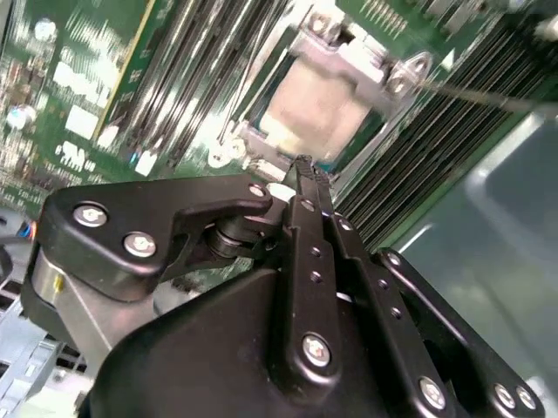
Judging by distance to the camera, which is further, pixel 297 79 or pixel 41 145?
pixel 41 145

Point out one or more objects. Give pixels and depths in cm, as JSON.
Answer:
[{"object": "cpu", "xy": [321, 104], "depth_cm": 16.4}, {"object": "metal bracket", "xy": [371, 65], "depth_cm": 15.7}]

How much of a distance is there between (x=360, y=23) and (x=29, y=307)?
157 mm

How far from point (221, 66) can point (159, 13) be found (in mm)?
35

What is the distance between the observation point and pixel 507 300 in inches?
5.52

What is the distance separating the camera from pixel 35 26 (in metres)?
0.150

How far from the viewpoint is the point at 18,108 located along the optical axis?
0.548 ft

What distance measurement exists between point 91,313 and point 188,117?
0.123 metres

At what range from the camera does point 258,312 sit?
74mm

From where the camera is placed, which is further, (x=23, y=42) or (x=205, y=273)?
(x=205, y=273)

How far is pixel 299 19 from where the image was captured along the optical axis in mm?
149

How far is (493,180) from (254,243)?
13.9 centimetres

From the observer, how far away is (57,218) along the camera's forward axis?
0.065 meters

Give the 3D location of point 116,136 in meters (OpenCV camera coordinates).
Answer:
(-0.075, -0.033, 0.160)

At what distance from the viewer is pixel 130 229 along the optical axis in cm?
7.2

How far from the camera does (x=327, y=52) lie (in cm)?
15.2

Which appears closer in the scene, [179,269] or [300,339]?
[300,339]

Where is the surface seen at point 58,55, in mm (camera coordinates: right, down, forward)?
(-100, -69, 156)
